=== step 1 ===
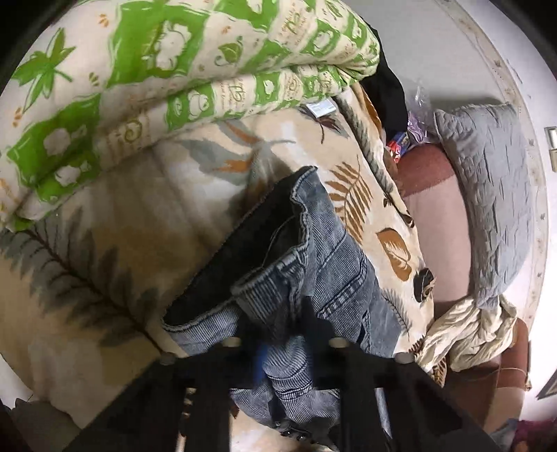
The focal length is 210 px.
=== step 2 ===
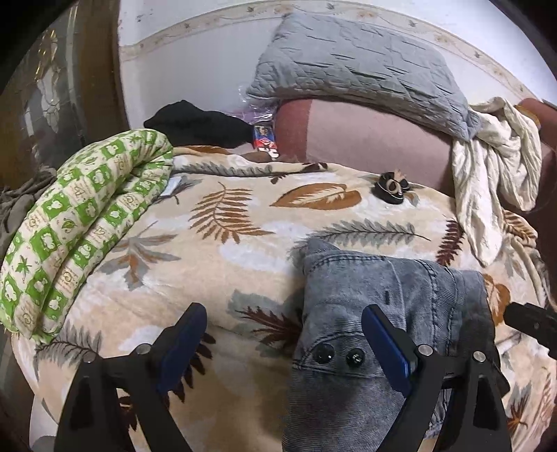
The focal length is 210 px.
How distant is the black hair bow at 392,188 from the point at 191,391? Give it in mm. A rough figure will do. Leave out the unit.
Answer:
456
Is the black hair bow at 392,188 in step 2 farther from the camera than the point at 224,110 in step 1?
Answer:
yes
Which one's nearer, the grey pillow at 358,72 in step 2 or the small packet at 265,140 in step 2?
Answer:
grey pillow
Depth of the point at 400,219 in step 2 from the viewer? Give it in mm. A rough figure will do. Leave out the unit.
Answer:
357
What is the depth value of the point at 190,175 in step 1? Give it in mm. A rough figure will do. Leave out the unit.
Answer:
151
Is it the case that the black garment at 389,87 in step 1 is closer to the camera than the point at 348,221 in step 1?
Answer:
no
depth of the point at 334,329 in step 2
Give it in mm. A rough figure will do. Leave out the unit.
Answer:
137
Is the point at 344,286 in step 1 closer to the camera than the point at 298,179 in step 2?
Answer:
yes
